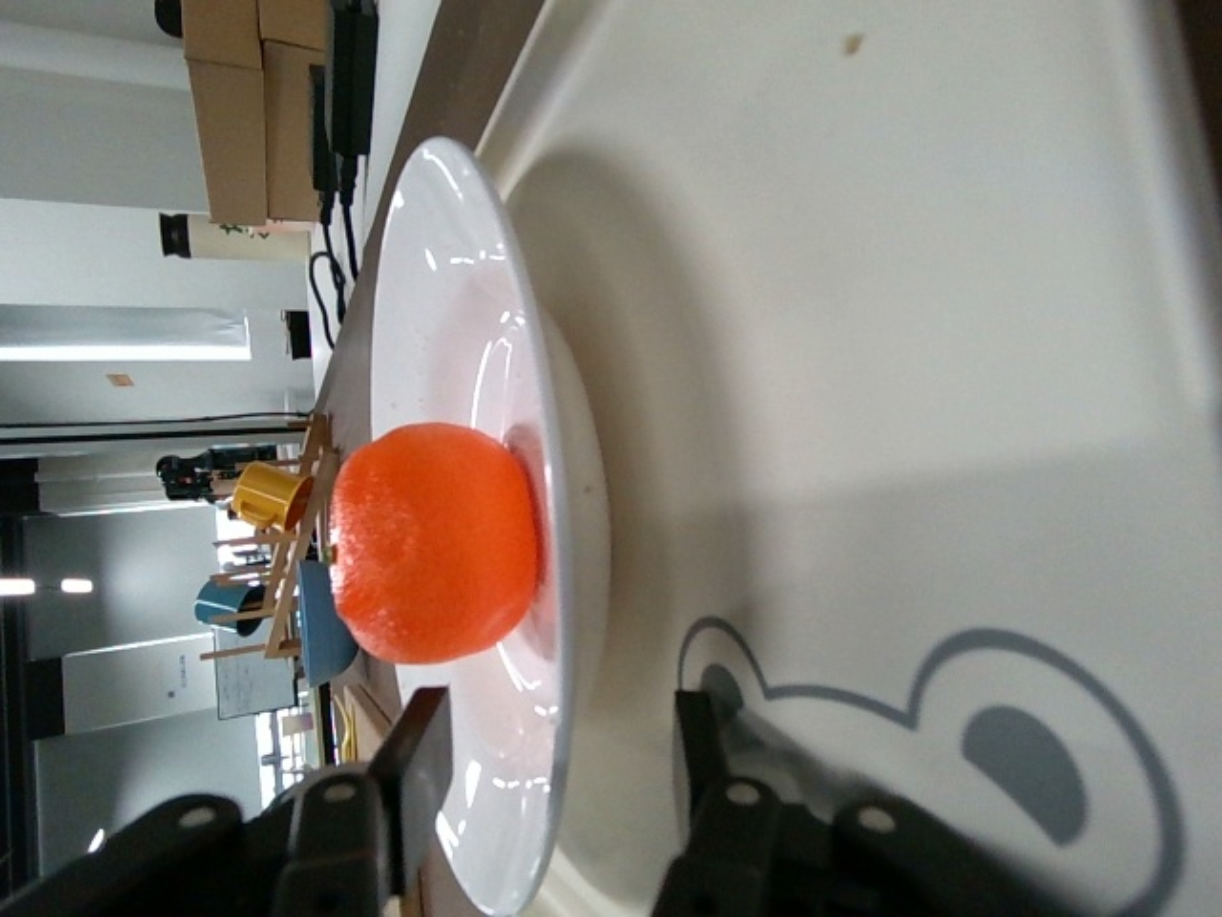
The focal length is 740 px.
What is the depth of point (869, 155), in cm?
10.5
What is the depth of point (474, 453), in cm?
20.7
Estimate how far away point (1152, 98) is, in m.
0.073
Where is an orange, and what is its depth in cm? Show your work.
Pixel: (434, 574)
Edge pixels: (435, 423), (435, 661)
Size in pixels = 661 - 423 = 238 px
Real size ≈ 6.7 cm
Depth = focal length · real size / size in pixels = 740 · 6.7 / 238 = 20.8 cm
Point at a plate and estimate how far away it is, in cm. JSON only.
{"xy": [468, 352], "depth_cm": 26.5}
